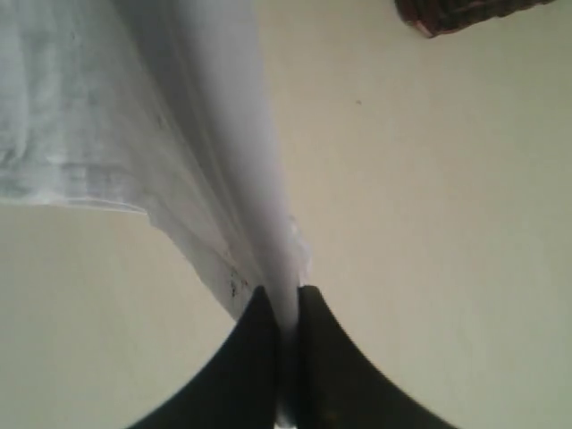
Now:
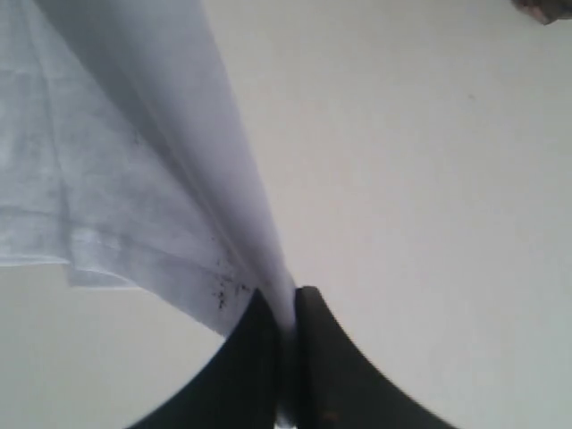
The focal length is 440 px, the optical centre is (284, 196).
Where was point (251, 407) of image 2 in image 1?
on the gripper
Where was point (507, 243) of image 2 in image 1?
[393, 234]
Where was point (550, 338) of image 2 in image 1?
[434, 323]
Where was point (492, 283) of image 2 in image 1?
[378, 271]
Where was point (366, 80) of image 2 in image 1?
[258, 75]
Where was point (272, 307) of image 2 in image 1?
on the gripper
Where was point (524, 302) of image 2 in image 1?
[408, 289]
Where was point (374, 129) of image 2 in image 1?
[265, 121]
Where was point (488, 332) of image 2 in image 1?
[373, 315]
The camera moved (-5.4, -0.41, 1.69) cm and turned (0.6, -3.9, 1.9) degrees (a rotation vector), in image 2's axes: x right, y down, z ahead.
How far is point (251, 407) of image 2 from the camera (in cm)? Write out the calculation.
In image 1: it moves with the camera, so can't triangulate
Depth ≈ 6.5 cm
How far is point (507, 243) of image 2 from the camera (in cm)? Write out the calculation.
In image 1: (393, 234)
Lens distortion: small
With the camera's turn undone = (393, 234) rotated by (-0.6, 3.9, -1.9) degrees = (427, 235)
Shift in x = 427 - 507 = -80 px
Pixels from centre = 427 - 284 = 143 px
Depth = (focal length × move right - pixels from centre × move ahead) / shift = (440 × (-5.4) - 143 × 1.69) / (-80) = (-2376 - 241.67) / (-80) = -2617.67 / (-80) = 32.7 cm
